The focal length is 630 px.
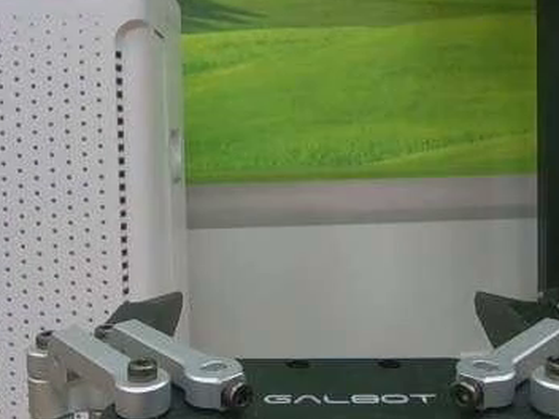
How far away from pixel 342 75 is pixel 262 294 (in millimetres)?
435

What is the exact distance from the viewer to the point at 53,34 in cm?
63.1

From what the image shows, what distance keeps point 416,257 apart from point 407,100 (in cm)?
29.5

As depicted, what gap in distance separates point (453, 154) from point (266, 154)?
34.9cm

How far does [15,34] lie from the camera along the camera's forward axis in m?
0.631

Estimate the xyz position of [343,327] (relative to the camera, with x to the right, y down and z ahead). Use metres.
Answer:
(0.122, 0.221, 1.199)

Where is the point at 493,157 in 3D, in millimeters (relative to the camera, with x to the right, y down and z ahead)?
(399, -97, 1154)

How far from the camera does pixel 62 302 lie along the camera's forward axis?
665mm

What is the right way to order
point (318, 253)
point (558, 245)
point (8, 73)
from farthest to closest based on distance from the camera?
point (318, 253) > point (558, 245) > point (8, 73)

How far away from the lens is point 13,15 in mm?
629

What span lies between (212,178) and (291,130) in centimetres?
17.2

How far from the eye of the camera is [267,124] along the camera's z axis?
1.154 meters

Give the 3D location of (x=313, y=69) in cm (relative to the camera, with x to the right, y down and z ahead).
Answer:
(6.3, -26.0, 114.0)

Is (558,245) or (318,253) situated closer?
(558,245)

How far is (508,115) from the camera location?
3.754 ft

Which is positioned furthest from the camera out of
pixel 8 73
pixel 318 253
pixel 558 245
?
pixel 318 253

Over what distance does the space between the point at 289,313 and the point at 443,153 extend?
16.40 inches

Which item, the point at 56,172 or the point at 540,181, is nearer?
the point at 56,172

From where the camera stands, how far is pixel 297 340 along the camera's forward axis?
1.203 m

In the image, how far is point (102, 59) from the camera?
2.083ft

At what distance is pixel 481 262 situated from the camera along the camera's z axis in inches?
46.41

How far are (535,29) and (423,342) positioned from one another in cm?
60.3

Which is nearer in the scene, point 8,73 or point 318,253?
point 8,73
